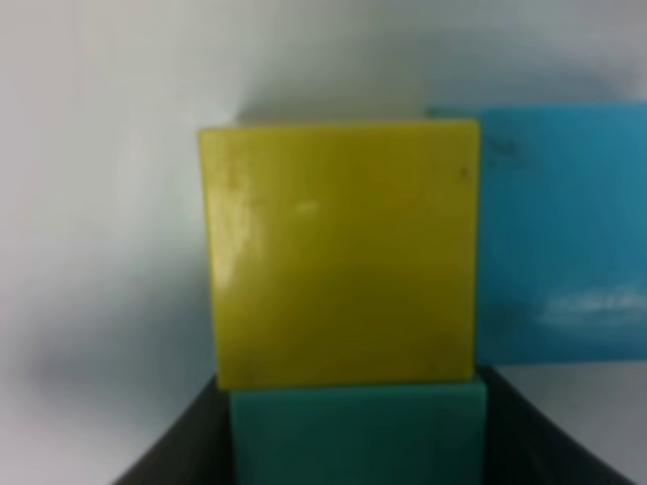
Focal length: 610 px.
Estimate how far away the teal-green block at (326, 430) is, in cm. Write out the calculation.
True size ~ 4.2 cm
Endpoints: (232, 430), (484, 430)
Apparent size = 484 - 232 = 252 px
Distance = focal length * true size / apparent size = 610 * 4.2 / 252 = 10.2 cm
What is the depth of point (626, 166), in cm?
9.3
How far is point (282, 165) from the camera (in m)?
0.09
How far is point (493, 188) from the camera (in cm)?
9.3
